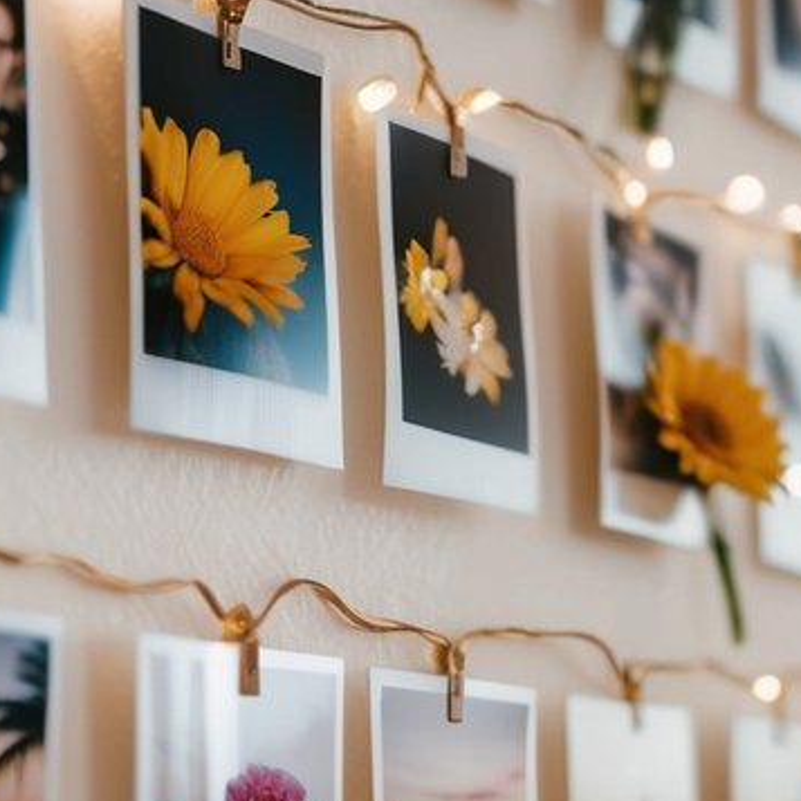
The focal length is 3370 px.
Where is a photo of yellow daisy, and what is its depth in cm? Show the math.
Location: (229, 238)
Opposite edges: (203, 21), (259, 452)
Size in the image = √((259 − 203)² + (452 − 21)²) = 435 px
True size ≈ 10.3 cm
Distance from the camera = focal length × true size / size in the image = 3370 × 10.3 / 435 = 79.8 cm
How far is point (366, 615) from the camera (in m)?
0.843
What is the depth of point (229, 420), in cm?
79.4
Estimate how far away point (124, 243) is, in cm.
77.7
